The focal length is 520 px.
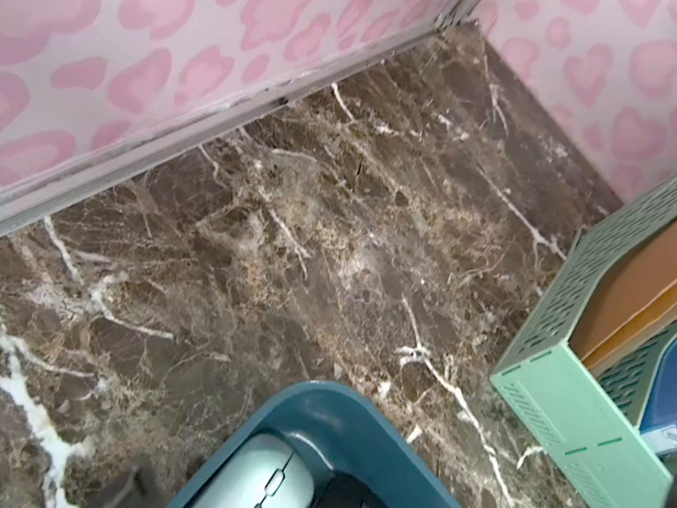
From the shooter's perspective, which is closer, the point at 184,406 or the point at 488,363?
the point at 184,406

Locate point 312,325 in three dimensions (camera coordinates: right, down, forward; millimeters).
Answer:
(-17, 49, 409)

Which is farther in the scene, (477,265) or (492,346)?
(477,265)

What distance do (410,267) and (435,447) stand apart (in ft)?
0.468

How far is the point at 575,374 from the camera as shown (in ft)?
1.267

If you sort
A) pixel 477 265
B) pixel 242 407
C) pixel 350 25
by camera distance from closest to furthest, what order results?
pixel 242 407 < pixel 477 265 < pixel 350 25

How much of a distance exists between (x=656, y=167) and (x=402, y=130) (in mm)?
387

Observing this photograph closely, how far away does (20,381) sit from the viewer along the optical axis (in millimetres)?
322

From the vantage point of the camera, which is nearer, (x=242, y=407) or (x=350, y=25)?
(x=242, y=407)

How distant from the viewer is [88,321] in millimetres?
349

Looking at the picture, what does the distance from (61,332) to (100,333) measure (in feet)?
0.066

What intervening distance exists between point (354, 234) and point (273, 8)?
0.651 feet

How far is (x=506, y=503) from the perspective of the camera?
0.412 m

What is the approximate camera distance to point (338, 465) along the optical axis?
370 mm

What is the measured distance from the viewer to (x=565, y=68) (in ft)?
2.234

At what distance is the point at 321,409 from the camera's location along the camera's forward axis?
13.66 inches

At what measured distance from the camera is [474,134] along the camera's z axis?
59.4cm

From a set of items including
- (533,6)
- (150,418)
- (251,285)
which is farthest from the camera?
(533,6)

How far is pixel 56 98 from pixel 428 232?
1.024 feet

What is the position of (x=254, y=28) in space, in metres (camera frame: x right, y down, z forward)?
(-0.072, -0.188, 0.458)

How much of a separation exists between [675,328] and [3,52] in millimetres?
536

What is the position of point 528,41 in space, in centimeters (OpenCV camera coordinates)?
(27.5, -28.8, 69.9)

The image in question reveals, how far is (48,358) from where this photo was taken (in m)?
0.332
